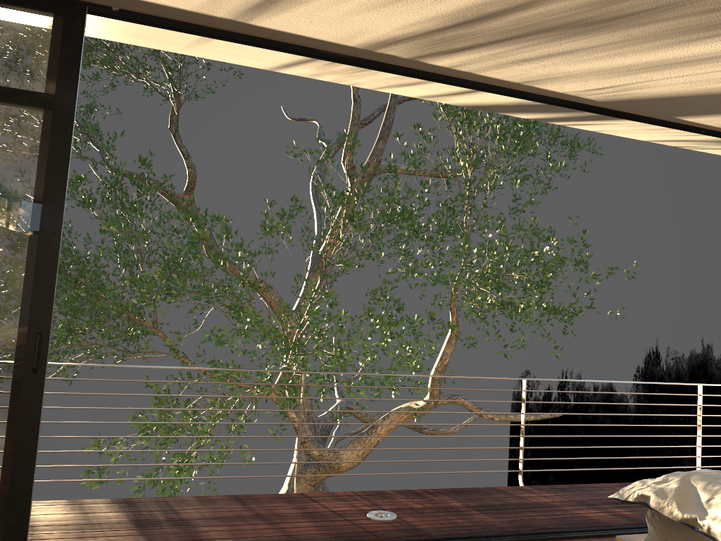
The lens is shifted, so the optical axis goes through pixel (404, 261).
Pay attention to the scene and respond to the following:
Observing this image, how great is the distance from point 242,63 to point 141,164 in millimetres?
5511

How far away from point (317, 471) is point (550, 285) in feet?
19.3

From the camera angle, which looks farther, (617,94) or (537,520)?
(537,520)

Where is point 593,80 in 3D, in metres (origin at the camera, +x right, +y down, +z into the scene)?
(0.96, -0.91, 3.14)

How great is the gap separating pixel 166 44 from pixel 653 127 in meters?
3.09

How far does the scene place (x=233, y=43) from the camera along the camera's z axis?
3.26 metres

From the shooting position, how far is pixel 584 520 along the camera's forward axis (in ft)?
12.4

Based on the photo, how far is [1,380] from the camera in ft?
8.61

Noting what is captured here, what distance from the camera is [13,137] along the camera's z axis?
2.70m

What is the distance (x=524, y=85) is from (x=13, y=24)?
247 centimetres

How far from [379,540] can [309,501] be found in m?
0.75

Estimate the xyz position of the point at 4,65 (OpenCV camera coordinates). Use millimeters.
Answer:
(-1735, -851, 2704)

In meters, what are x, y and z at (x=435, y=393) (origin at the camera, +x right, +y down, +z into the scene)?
(0.51, 2.16, 10.16)

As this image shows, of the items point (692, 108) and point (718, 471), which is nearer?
point (718, 471)

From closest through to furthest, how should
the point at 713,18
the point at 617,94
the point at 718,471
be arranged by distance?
the point at 713,18 → the point at 718,471 → the point at 617,94

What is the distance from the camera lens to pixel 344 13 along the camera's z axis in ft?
8.39

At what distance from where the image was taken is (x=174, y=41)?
3399mm

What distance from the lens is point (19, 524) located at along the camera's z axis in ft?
8.55

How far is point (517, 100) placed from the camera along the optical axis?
3.82 m

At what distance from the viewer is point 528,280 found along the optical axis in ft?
24.0

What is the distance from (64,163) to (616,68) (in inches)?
99.7

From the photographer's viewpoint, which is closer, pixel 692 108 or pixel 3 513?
pixel 3 513

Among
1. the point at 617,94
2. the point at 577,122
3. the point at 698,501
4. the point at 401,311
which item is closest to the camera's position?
the point at 698,501
